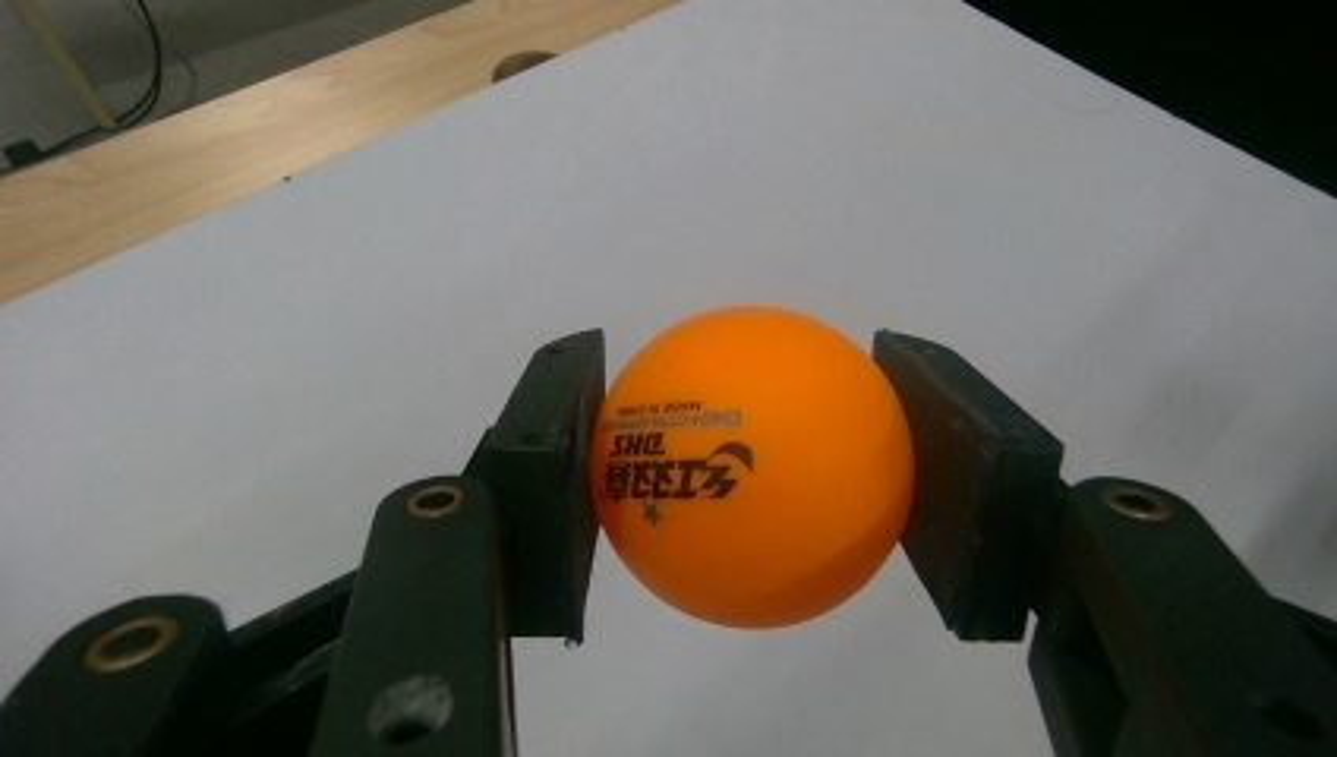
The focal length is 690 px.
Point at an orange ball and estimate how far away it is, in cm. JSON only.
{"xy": [755, 455], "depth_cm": 7.9}
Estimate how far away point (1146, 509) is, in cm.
7.0
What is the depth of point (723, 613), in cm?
8.5
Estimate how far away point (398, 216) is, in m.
0.300
